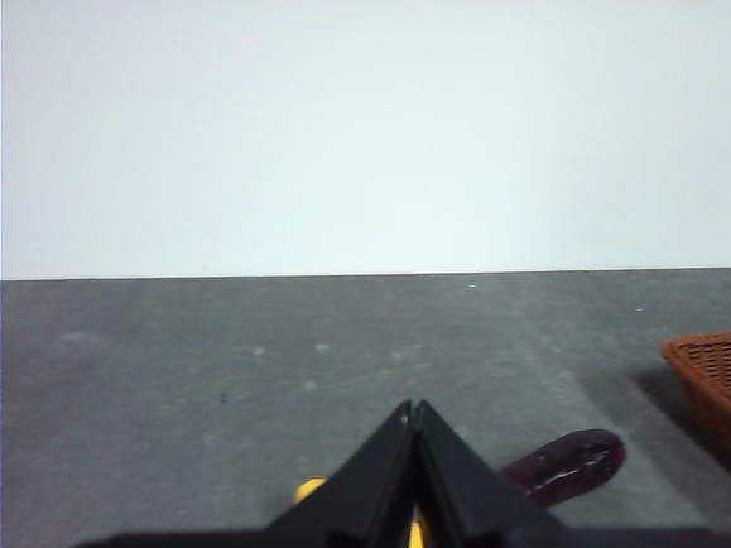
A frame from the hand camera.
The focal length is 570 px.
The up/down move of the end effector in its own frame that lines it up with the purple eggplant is 7.4 inches down.
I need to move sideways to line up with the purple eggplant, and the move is 4.6 inches right.
